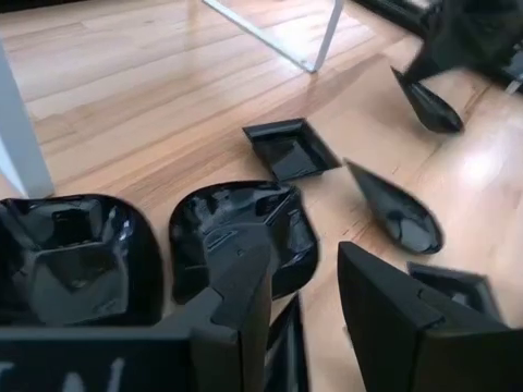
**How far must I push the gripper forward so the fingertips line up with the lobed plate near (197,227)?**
94 millimeters

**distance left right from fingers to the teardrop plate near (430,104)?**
157 millimeters to the right

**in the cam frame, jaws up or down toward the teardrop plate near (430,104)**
Up

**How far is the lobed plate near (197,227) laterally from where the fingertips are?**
57 millimeters to the left

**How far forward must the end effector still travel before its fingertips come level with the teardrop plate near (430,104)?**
295 millimeters

